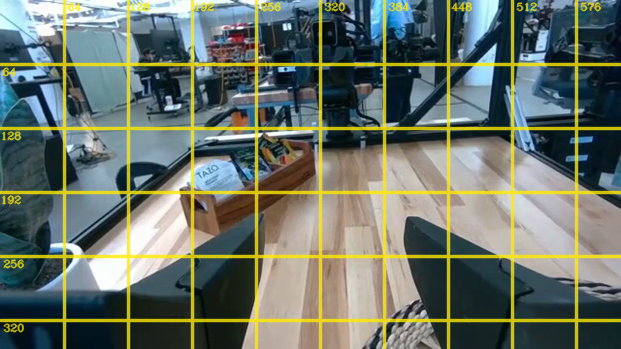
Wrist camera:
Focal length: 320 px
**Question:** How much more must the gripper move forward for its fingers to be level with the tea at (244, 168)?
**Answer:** I'd say 39.4cm.

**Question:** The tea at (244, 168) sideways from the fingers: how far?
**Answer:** 12.4cm to the left, approximately.

